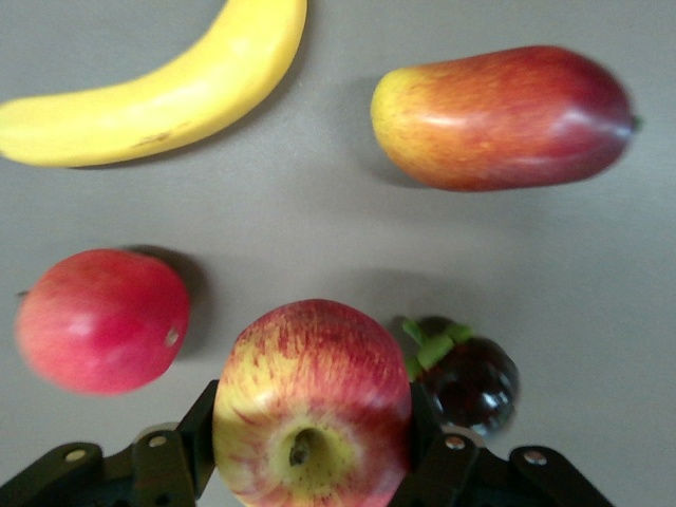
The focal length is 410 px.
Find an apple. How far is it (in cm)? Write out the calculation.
Location: (313, 401)
Edges: (214, 402), (410, 402)
Size in pixels = 410 − 214 = 196 px
Physical size ≈ 6.2 cm
Distance = focal length × physical size / size in pixels = 410 × 6.2 / 196 = 13.0 cm
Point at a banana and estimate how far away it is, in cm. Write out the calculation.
Location: (165, 110)
Edges: (16, 160), (304, 28)
Size in pixels = √((304 − 16)² + (160 − 28)²) = 317 px
Physical size ≈ 16.4 cm
Distance = focal length × physical size / size in pixels = 410 × 16.4 / 317 = 21.2 cm
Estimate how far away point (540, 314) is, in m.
0.25
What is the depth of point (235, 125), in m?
0.23
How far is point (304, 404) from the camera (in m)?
0.12
